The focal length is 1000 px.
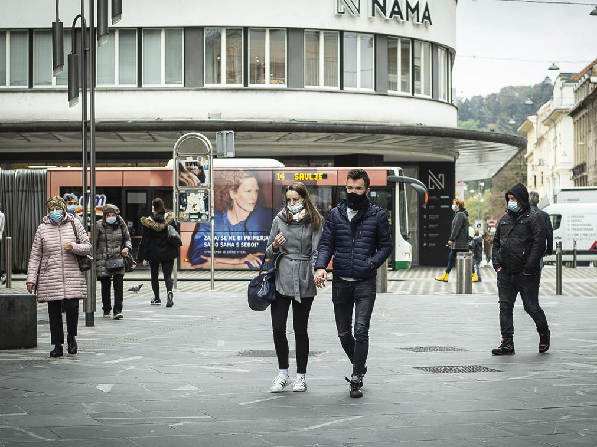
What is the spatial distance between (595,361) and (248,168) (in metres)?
17.9

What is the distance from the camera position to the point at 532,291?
1132cm

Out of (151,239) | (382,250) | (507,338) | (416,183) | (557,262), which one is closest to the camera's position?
(382,250)

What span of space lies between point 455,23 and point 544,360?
2646cm

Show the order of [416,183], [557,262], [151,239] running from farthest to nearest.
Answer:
[416,183]
[557,262]
[151,239]

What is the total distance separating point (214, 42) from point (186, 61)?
105cm

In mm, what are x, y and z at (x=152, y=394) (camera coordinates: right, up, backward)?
(-1222, -1427, -8378)

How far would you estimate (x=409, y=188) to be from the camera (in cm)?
3396

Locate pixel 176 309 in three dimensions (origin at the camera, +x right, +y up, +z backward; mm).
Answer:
(-2088, -1477, -17145)

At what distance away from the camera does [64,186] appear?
2794 centimetres

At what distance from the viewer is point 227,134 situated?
74.4ft

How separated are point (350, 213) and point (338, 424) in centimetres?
209

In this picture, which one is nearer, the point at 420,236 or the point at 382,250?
the point at 382,250

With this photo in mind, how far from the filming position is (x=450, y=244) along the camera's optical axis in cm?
2416

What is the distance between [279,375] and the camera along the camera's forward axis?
28.0ft

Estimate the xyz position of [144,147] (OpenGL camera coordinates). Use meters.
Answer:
(-5.04, 2.48, -32.85)

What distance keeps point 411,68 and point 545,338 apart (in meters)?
23.3

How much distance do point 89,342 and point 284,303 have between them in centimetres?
454

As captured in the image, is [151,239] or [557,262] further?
[557,262]

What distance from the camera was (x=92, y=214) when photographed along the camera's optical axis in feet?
48.1

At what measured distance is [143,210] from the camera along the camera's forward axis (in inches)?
1093

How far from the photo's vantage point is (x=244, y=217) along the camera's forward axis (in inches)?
1086

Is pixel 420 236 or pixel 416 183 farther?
pixel 420 236
